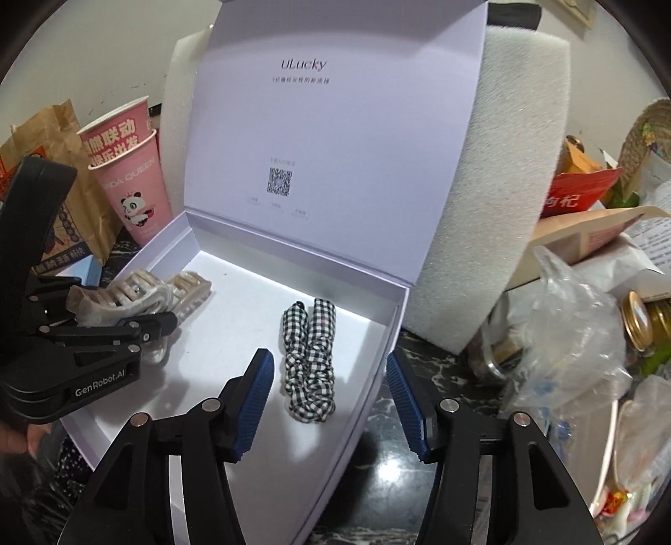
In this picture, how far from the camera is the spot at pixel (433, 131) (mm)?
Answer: 122 mm.
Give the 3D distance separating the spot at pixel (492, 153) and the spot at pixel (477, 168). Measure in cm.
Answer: Around 1.5 cm, point to point.
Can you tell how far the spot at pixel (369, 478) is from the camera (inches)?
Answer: I'd estimate 5.6 in.
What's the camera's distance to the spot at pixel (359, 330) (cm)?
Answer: Approximately 21.1 cm.
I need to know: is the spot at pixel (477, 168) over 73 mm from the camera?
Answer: yes
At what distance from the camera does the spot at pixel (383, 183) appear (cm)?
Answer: It's roughly 14.8 cm from the lens.
